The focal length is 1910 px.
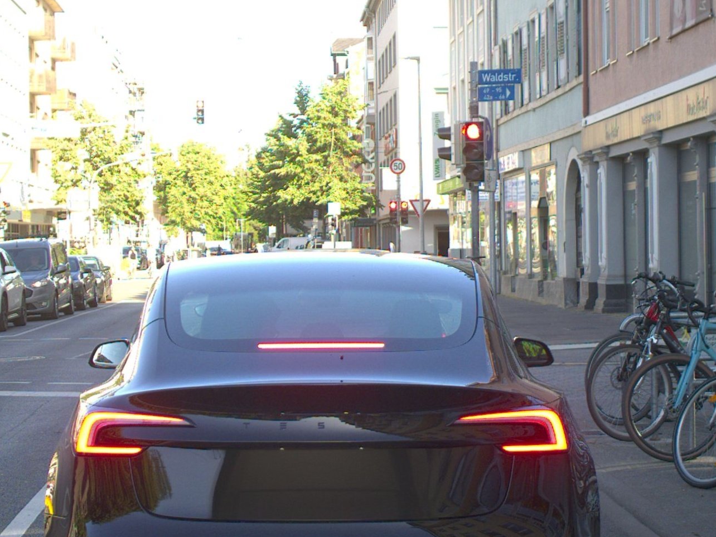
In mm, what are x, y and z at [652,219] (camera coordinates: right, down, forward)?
(5398, -881, 35133)

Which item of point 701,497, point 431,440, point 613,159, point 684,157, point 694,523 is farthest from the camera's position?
point 613,159

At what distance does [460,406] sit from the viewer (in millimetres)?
5722

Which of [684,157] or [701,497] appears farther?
[684,157]

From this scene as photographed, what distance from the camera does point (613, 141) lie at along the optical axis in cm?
3823

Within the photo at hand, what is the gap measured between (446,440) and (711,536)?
14.2 ft

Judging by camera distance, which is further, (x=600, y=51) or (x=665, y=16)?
(x=600, y=51)

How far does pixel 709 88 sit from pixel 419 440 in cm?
2493

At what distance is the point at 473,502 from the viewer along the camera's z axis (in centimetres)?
575

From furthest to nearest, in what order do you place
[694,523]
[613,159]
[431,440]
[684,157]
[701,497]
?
[613,159]
[684,157]
[701,497]
[694,523]
[431,440]

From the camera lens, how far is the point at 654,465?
12.5 meters

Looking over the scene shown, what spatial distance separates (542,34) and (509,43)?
835cm

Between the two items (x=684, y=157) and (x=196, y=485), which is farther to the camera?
(x=684, y=157)

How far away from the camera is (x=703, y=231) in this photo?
32390 millimetres

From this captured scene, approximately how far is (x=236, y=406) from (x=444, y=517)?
70cm

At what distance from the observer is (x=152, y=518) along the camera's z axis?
5.78 meters

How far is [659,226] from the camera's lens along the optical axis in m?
35.2

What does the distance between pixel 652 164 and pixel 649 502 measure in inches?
973

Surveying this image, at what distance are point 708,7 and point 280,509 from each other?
991 inches

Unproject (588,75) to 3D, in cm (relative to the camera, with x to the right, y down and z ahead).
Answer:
(507, -421, 4211)

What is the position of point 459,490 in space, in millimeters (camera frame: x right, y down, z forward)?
(300, 655, 5682)

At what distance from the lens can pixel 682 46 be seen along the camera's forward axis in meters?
31.8

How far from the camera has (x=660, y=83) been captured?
33791mm
